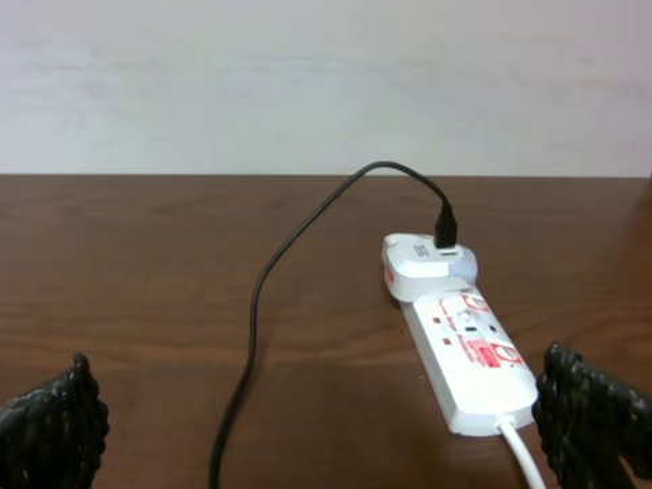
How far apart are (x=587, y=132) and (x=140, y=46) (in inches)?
24.15

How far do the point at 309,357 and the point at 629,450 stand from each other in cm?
27.1

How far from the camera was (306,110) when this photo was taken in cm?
58.1

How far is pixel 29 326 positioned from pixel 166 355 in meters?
0.120

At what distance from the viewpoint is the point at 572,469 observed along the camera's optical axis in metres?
0.088

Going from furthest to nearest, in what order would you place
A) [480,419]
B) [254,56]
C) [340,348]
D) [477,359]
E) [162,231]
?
[254,56] → [162,231] → [340,348] → [477,359] → [480,419]

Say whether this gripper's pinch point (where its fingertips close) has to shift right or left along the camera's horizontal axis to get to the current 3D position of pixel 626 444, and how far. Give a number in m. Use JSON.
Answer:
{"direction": "right", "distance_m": 0.053}

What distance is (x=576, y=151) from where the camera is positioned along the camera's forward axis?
0.652 m

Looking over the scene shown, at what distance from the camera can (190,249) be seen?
0.448m

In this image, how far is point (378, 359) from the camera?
0.334 m

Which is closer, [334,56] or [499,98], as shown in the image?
[334,56]

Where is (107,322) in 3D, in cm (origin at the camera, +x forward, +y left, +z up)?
(34.9, 17.6, -6.3)

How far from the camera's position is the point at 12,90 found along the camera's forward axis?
52.7 centimetres

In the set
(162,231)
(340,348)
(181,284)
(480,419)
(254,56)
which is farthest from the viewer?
(254,56)

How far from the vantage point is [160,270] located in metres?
0.413

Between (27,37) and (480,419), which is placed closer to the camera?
(480,419)

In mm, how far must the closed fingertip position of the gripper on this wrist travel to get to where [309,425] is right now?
204

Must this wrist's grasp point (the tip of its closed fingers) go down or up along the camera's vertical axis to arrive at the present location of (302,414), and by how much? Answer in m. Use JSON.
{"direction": "down", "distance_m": 0.077}

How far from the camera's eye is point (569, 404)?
8.9 centimetres

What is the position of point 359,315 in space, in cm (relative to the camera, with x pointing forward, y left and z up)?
(37.6, -2.8, -6.0)

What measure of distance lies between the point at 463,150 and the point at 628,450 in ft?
1.983

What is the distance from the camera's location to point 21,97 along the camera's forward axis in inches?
20.94

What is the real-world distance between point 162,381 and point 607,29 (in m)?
0.654

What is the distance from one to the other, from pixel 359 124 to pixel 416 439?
1.409ft

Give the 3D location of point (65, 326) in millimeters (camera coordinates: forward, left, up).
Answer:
(343, 208, -66)

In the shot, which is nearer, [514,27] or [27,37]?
[27,37]

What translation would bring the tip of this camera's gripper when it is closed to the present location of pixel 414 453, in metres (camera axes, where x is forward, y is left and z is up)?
(0.175, -0.058, -0.092)
